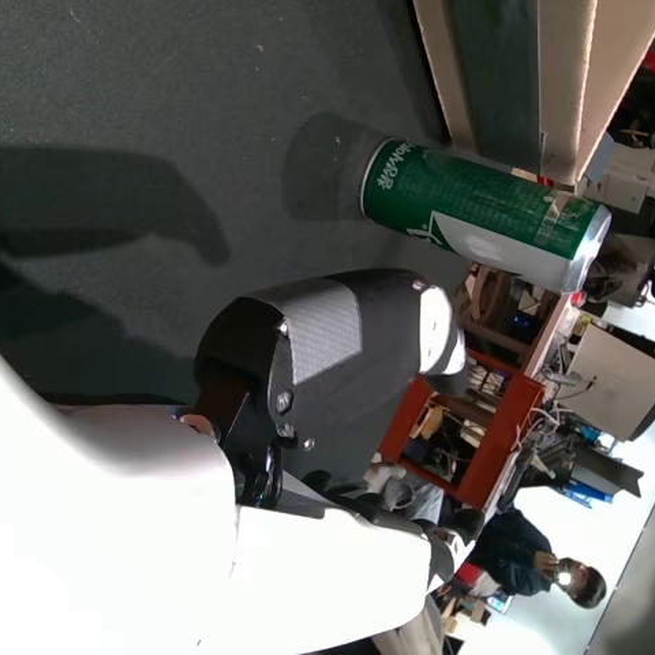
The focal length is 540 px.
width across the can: 5 cm
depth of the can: 27 cm
